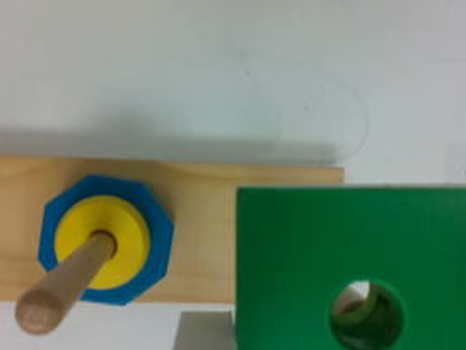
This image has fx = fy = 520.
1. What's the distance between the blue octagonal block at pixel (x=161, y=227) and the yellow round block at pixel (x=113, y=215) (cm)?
3.2 cm
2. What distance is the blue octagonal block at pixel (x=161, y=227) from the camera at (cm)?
28.6 cm
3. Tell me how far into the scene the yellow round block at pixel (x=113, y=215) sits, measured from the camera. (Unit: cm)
26.4 cm
